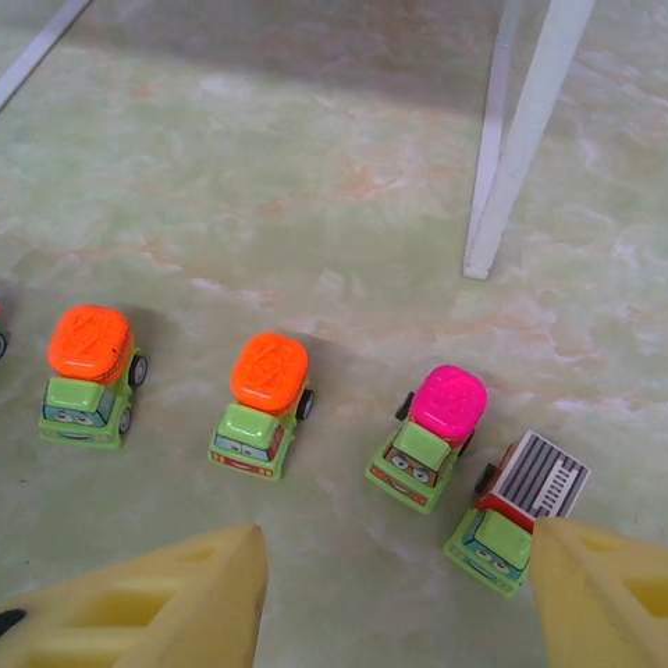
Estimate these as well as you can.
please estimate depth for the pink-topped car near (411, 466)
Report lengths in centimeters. 19.8 cm
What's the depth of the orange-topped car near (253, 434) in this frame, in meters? 0.195 m
